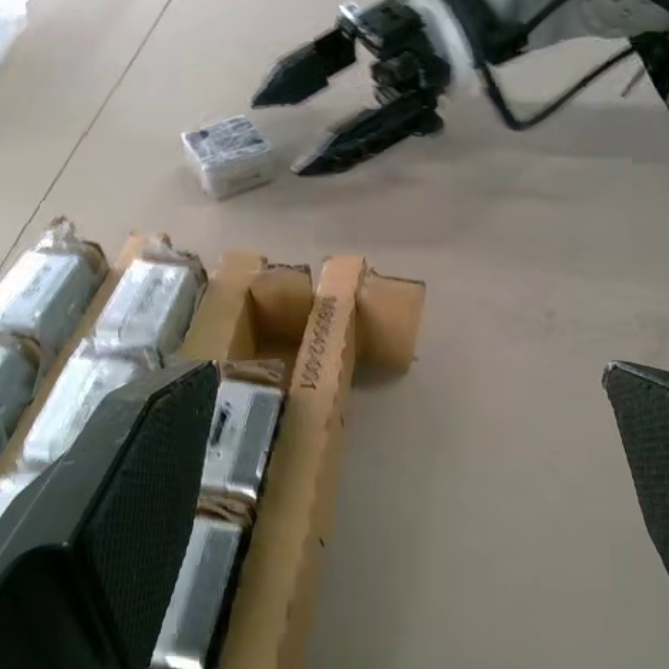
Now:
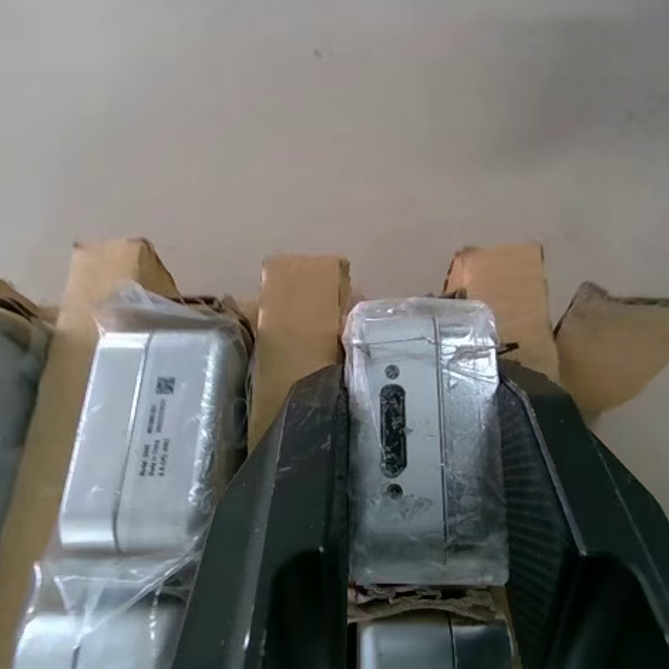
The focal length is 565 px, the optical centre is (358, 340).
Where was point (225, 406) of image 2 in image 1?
[182, 299]
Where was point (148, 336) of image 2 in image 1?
[155, 264]
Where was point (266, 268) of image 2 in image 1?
[223, 255]
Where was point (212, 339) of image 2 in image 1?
[183, 268]
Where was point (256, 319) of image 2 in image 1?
[211, 273]
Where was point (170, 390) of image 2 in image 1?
[157, 284]
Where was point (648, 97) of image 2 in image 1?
[491, 216]
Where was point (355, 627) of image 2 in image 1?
on the gripper
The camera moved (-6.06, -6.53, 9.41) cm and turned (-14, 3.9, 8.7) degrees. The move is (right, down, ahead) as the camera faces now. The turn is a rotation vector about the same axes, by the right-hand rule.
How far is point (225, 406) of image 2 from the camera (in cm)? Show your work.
In image 1: (182, 299)
Lens distortion: small
Without the rotation = (182, 299) rotated by (14, -3.9, -8.7) degrees = (115, 185)
Parallax in y = 185 - 406 = -221 px
Pixels from centre = 185 - 340 = -155 px
Depth = (focal length · move down - pixels from centre · move ahead) / parallax = (565 · (-6.53) - (-155) · 9.41) / (-221) = (-3689.45 - (-1458.55)) / (-221) = -2230.9 / (-221) = 10.1 cm
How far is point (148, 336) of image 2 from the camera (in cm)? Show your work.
In image 1: (155, 264)
Lens distortion: small
Without the rotation = (155, 264) rotated by (14, -3.9, -8.7) degrees = (75, 150)
Parallax in y = 150 - 336 = -186 px
Pixels from centre = 150 - 340 = -190 px
Depth = (focal length · move down - pixels from centre · move ahead) / parallax = (565 · (-6.53) - (-190) · 9.41) / (-186) = (-3689.45 - (-1787.9)) / (-186) = -1901.55 / (-186) = 10.2 cm
